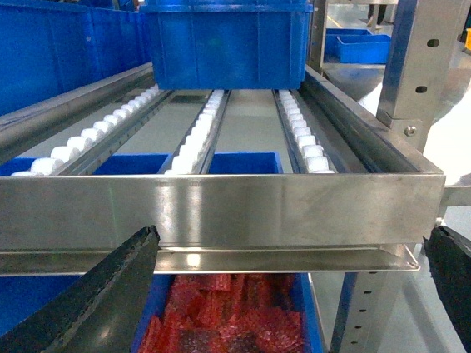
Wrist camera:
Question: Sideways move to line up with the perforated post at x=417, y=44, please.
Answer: That's 144 mm to the right.

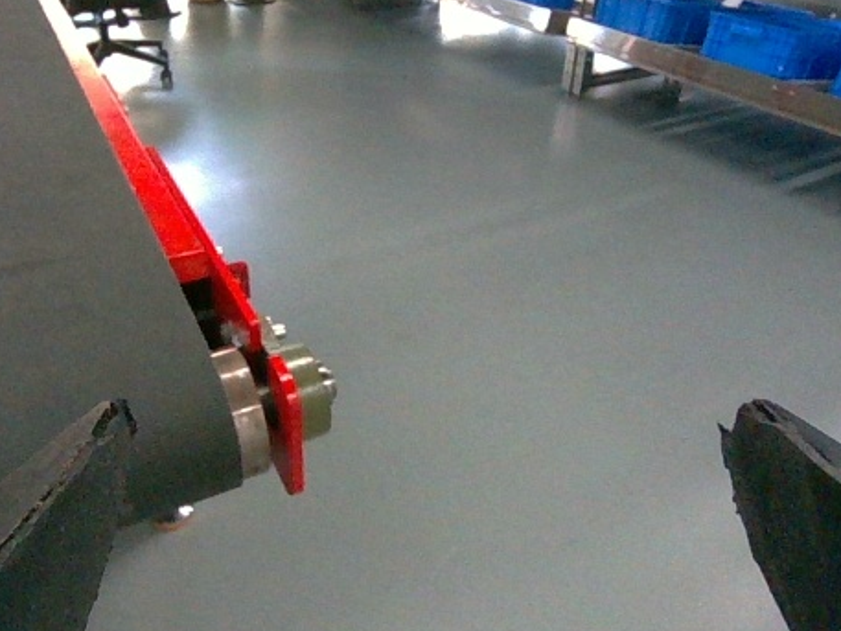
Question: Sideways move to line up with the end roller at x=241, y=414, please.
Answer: That's 85 mm to the left.

